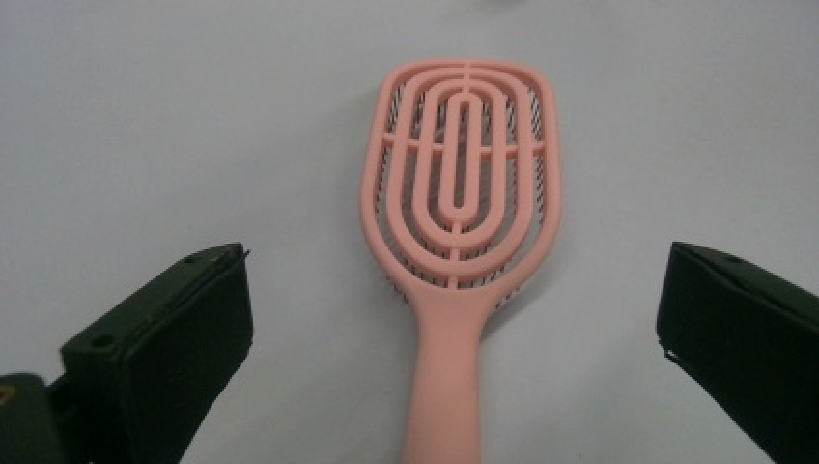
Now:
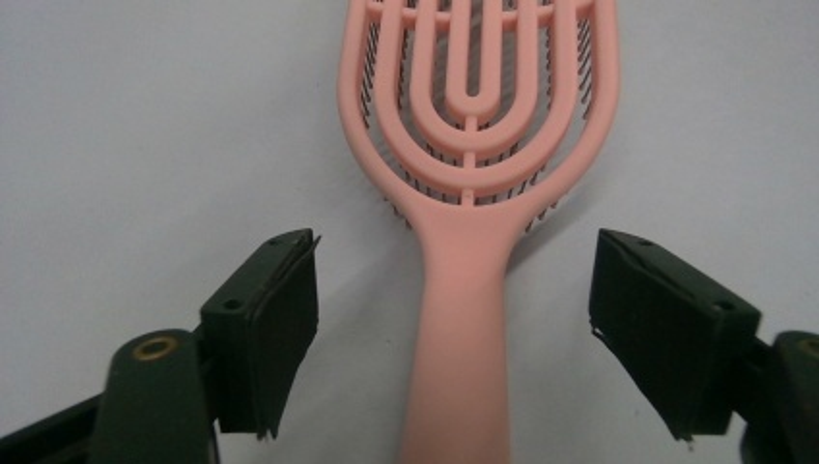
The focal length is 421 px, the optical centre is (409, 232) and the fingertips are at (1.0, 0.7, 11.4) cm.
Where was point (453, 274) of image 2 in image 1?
[441, 339]
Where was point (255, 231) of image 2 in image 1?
[279, 298]
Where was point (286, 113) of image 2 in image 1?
[309, 203]
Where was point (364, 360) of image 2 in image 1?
[366, 410]
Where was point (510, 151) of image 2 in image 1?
[485, 249]
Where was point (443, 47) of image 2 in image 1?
[437, 167]
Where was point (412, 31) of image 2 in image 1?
[415, 156]
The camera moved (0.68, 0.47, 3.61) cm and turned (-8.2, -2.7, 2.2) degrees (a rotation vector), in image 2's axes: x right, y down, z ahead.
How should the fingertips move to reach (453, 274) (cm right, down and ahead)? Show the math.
Match in image 1: (441, 339)
Lens distortion: small, but there's too little parallax to triangulate reliably
Depth ≈ 10.4 cm
Right of the camera = (x − centre x) × depth / focal length = (453 − 409) × 10.4 / 421 = 1.1 cm
Down from the camera = (y − centre y) × depth / focal length = (274 − 232) × 10.4 / 421 = 1.0 cm
Offset = (right, down, depth) − fingertips = (1.1, 1.0, 10.4) − (1.0, 0.7, 11.4) = (0.1, 0.3, -1.0) cm
Between the fingers? yes
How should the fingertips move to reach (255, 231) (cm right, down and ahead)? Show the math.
Match in image 1: (279, 298)
Lens distortion: small
With the camera's turn undone = (279, 298) rotated by (8.2, 2.7, -2.2) degrees = (303, 241)
Disparity in x = 303 − 255 = 48 px
Pixels from centre = 303 − 409 = -106 px
Depth = (focal length × move right − pixels from centre × move ahead) / disparity = (421 × 0.68 − (-106) × 3.61) / 48 = (286.28 − (-382.66)) / 48 = 668.94 / 48 = 13.9 cm
Right of the camera = (x − centre x) × depth / focal length = (255 − 409) × 13.9 / 421 = -5.1 cm
Down from the camera = (y − centre y) × depth / focal length = (231 − 232) × 13.9 / 421 = 0.0 cm
Offset = (right, down, depth) − fingertips = (-5.1, 0.0, 13.9) − (1.0, 0.7, 11.4) = (-6.1, -0.7, 2.5) cm
Between the fingers? no
